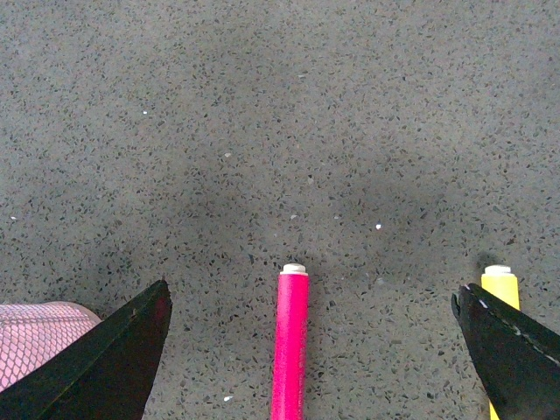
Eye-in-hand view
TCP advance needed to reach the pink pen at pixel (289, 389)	2.5 cm
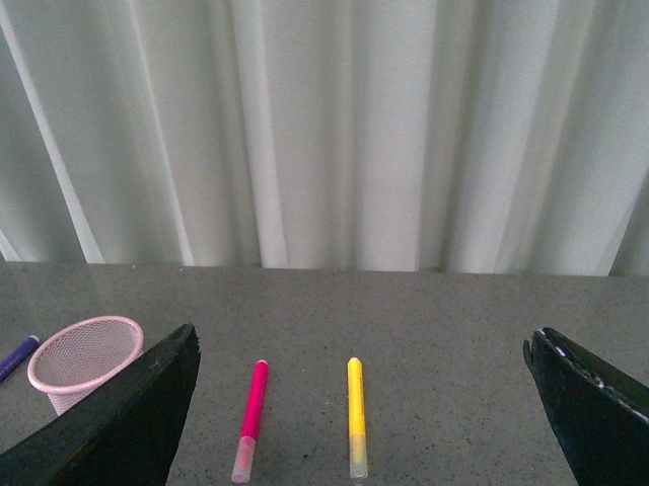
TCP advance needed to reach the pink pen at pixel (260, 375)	23.4 cm
